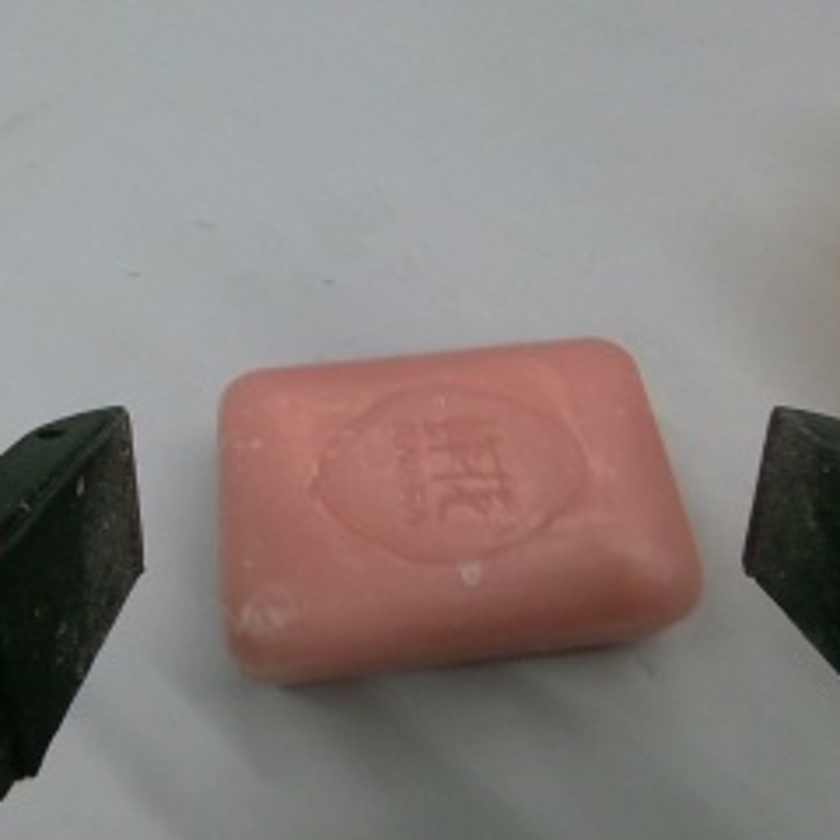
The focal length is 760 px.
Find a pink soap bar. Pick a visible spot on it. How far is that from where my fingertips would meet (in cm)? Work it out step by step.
Where the fingertips would meet: at (440, 463), depth ~ 11.2 cm
Pink soap bar: at (456, 530), depth ~ 11.9 cm
Forward = object depth - fingertip depth = 11.9 - 11.2 = 0.7 cm
Right of the fingertips ~ 0.3 cm
Down from the fingertips ~ 1.1 cm
Distance = sqrt(forward**2 + right**2 + down**2) = sqrt(0.7**2 + 0.3**2 + 1.1**2) = 1.3 cm
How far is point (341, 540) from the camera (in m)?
0.118
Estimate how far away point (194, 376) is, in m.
0.169
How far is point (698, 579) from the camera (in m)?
0.121
